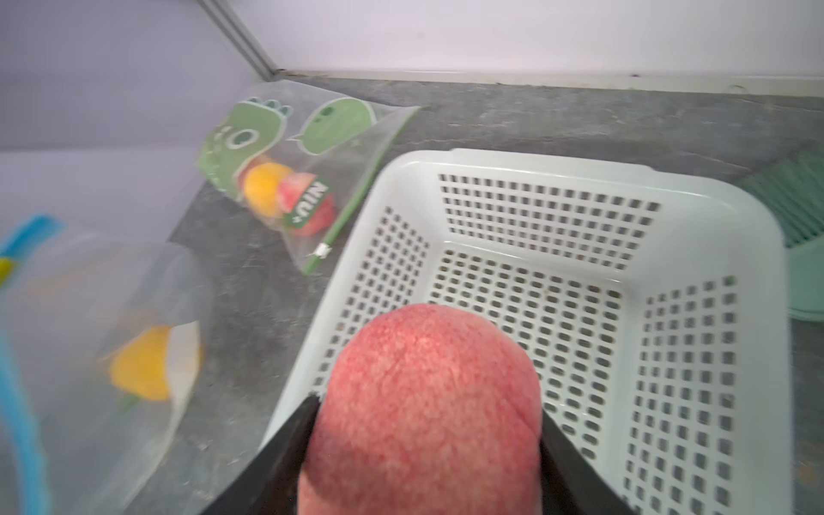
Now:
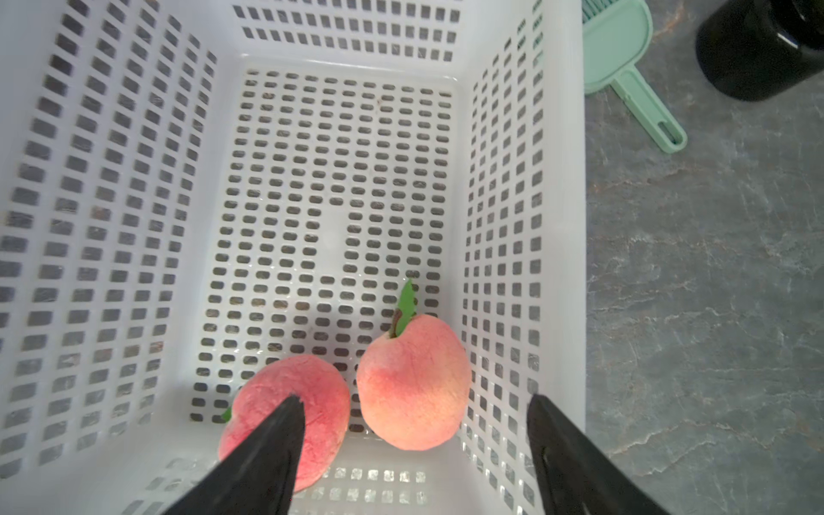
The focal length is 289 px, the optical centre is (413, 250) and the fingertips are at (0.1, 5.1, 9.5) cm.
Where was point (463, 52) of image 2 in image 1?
[637, 268]
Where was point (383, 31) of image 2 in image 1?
[558, 243]
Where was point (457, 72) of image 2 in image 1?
[628, 278]
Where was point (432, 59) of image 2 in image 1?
[603, 265]
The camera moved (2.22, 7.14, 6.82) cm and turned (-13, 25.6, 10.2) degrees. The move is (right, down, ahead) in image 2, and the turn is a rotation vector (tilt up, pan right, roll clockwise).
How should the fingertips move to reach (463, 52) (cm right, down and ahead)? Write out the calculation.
Match in image 1: (637, 268)
Lens distortion: small, but non-square pixels can throw off triangulation
Depth by eye ≈ 22.2 cm
Right of the camera ≈ 3.8 cm
Down from the camera ≈ -14.2 cm
From the fingertips = (right, down, depth) − fingertips = (3.8, -14.2, 22.2) − (0.1, 5.1, 9.5) = (3.7, -19.3, 12.7) cm
Would the fingertips close on that exact spot? no
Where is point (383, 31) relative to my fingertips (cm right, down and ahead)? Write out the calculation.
Match in image 1: (558, 243)
Lens distortion: small, but non-square pixels can throw off triangulation
Depth by eye ≈ 21.7 cm
Right of the camera ≈ -2.3 cm
Down from the camera ≈ -15.3 cm
From the fingertips = (right, down, depth) − fingertips = (-2.3, -15.3, 21.7) − (0.1, 5.1, 9.5) = (-2.4, -20.4, 12.2) cm
Would the fingertips close on that exact spot? no
